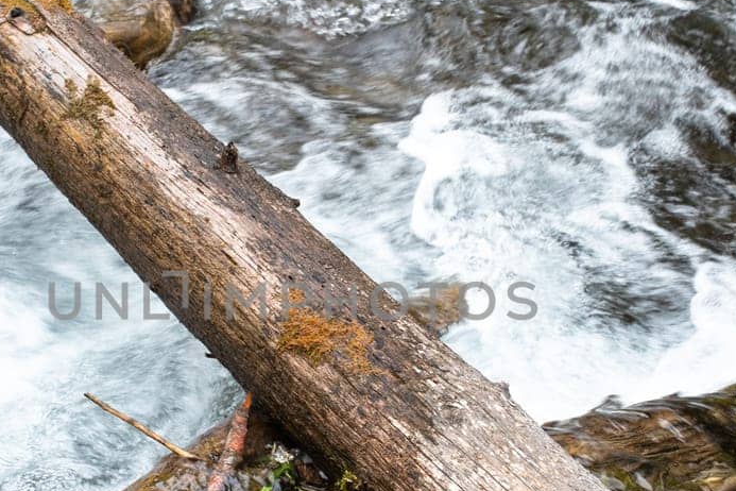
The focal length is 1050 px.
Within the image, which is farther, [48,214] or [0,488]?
[48,214]

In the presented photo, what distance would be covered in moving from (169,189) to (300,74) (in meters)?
2.36

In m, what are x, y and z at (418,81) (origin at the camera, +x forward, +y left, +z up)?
(5.59, -0.26, 0.85)

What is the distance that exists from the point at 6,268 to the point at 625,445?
2640 mm

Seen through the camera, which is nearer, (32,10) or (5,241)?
(32,10)

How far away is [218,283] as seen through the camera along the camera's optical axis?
126 inches

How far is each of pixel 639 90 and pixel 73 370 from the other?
326cm

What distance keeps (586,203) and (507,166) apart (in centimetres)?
42

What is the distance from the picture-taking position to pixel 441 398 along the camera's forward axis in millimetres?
2913

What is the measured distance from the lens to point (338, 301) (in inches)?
122

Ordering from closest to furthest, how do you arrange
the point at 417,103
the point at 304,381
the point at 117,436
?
the point at 304,381
the point at 117,436
the point at 417,103

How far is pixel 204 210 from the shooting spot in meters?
3.28

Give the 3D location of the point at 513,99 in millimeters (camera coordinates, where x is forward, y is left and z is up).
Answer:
(5509, -736, 744)

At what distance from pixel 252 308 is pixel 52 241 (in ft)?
5.96

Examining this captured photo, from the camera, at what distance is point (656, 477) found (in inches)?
132

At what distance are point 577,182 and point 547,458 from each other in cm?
247

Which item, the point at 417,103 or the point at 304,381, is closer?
the point at 304,381

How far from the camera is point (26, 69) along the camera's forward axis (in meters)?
3.73

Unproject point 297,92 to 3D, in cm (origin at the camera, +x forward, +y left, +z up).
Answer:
(546, 37, 78)

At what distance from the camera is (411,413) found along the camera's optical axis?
2.88 meters

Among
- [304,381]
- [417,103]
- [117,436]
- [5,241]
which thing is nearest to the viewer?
[304,381]

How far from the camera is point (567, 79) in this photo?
5.66 meters

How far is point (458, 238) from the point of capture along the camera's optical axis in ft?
15.5
